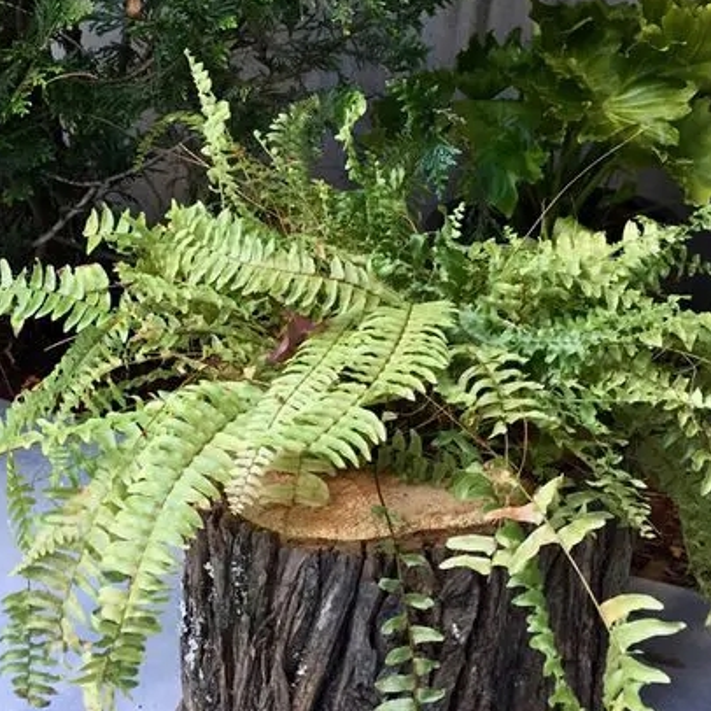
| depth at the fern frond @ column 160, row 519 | 1.1 m |
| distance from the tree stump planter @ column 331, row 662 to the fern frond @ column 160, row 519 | 0.2 m |
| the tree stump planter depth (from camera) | 1.2 m |
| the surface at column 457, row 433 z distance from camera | 1.2 m |
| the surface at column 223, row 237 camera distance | 1.2 m |
